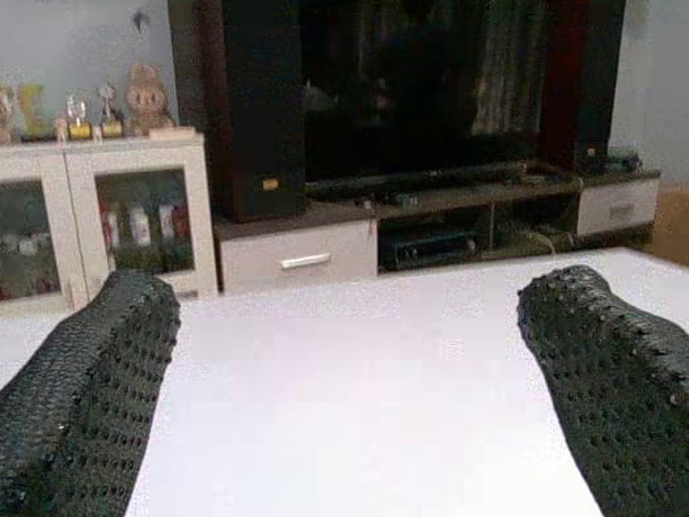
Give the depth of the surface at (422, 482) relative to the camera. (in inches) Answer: Around 14.1 in.
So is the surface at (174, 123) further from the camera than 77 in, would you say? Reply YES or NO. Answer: NO.
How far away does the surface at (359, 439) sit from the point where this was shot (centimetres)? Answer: Around 40.4 cm.
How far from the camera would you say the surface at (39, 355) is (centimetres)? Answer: Around 6.7 cm.
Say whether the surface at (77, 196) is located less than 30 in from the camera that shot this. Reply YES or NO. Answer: NO.
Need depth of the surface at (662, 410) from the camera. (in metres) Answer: Around 0.070 m.
